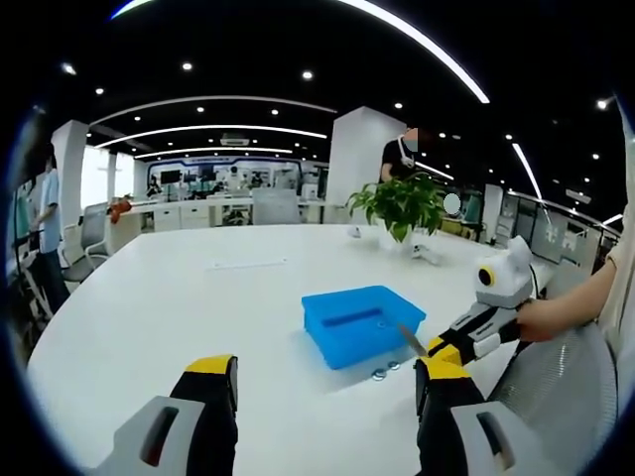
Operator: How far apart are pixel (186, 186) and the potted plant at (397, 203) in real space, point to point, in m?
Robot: 5.279
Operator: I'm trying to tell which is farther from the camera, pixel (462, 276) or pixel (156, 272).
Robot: pixel (462, 276)
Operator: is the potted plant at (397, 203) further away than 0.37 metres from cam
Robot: yes
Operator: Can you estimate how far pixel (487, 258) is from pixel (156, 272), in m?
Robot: 0.705
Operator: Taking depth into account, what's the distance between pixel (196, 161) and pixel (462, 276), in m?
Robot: 5.721
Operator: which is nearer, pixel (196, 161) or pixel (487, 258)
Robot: pixel (487, 258)
